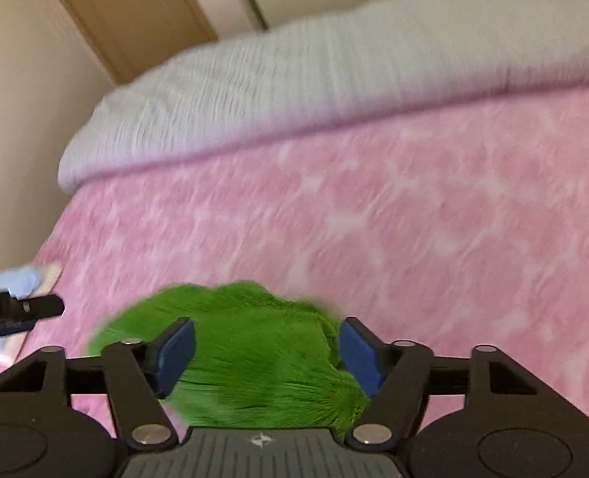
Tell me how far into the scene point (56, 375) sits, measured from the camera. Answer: The depth is 6.8 cm.
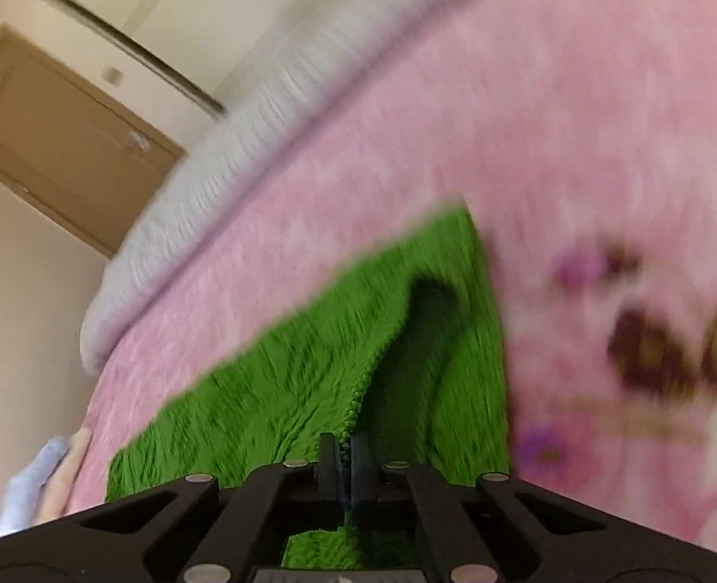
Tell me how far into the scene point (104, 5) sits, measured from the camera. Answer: The depth is 163.8 cm.
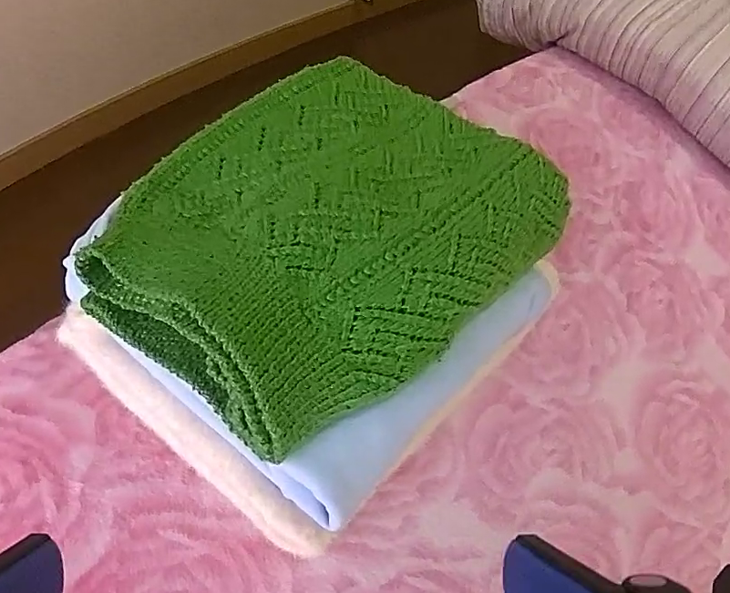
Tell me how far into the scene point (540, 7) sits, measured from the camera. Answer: The depth is 79.1 cm.
